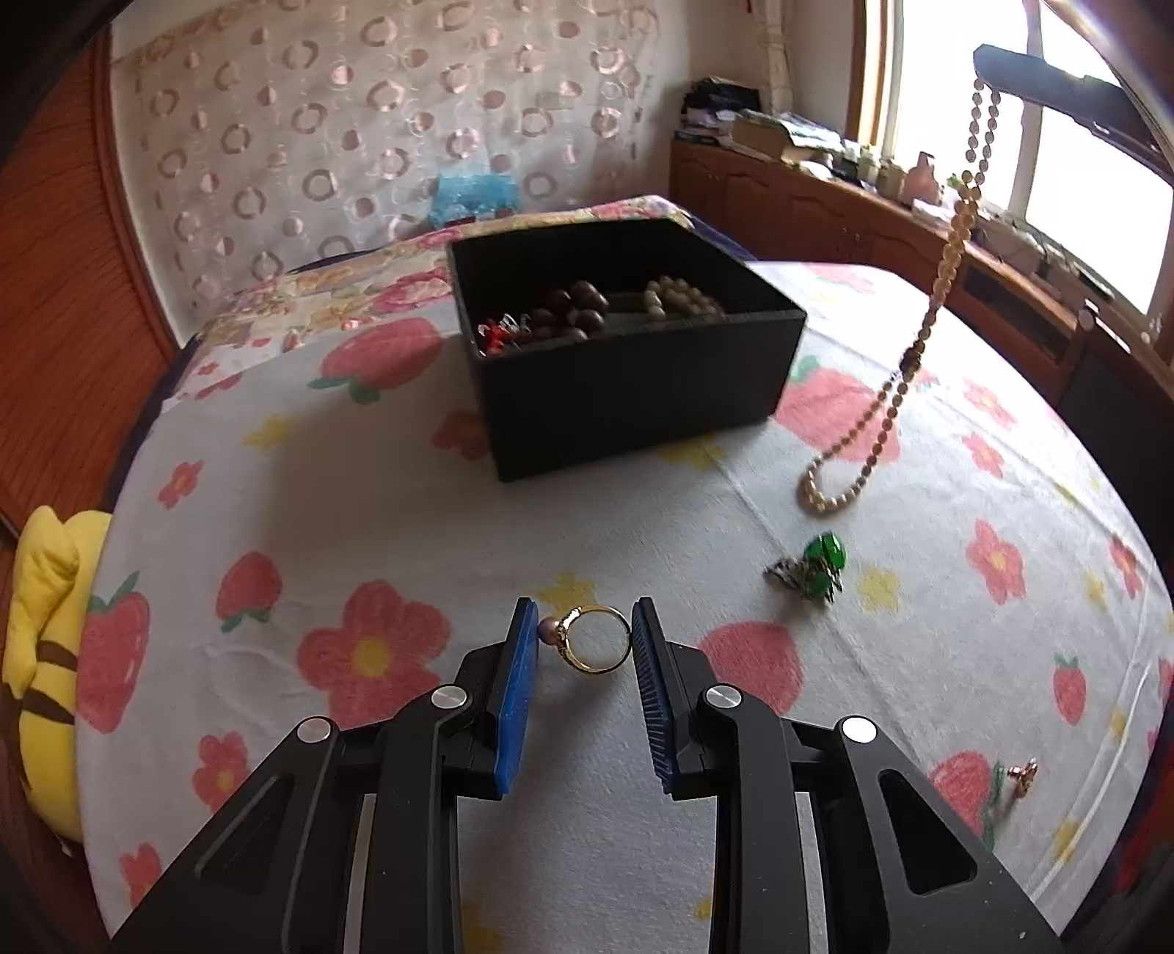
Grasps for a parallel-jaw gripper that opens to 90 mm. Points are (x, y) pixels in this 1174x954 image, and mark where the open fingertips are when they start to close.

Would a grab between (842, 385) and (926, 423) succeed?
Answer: Yes

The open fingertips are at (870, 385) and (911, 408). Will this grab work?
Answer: Yes

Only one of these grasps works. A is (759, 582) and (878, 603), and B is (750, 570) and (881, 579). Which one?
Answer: B

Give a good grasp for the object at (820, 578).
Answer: [[740, 548], [892, 592]]

